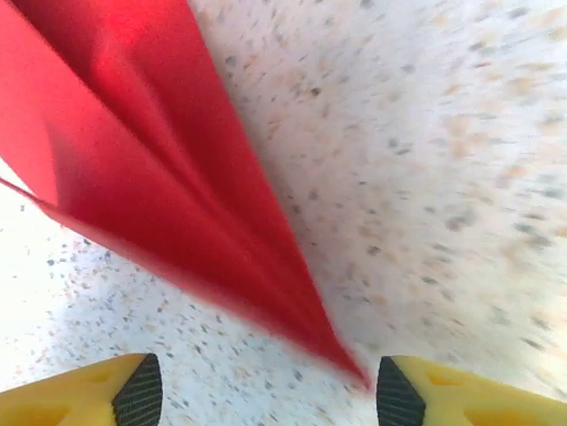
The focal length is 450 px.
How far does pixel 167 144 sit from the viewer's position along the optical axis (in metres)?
0.122

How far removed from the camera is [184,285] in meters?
0.145

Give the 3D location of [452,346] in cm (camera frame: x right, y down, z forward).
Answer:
(4.0, 3.1, 10.7)

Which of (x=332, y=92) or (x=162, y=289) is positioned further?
(x=162, y=289)

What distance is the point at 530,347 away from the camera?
0.322 ft

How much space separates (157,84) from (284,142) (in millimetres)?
39

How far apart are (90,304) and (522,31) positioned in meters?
0.169

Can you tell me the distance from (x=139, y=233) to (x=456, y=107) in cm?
9.9

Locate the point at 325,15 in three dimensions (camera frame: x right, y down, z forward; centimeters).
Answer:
(1.0, -4.5, 10.2)

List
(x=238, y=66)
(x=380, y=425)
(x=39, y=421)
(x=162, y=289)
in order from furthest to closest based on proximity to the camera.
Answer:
1. (x=162, y=289)
2. (x=238, y=66)
3. (x=380, y=425)
4. (x=39, y=421)

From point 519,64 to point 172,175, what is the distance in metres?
0.087

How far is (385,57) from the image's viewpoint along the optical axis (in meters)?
0.098

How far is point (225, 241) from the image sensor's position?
121 millimetres

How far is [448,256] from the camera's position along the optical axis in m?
0.102

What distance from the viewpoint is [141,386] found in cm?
8.1

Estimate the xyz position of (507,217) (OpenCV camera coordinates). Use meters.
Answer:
(0.046, 0.001, 0.094)

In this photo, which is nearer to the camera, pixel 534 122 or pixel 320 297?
pixel 534 122

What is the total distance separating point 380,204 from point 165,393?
0.113 meters

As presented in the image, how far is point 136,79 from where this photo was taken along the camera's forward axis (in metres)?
0.121

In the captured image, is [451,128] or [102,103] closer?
[451,128]

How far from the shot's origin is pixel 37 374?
0.214 meters

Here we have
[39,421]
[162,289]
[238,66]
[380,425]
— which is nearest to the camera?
[39,421]
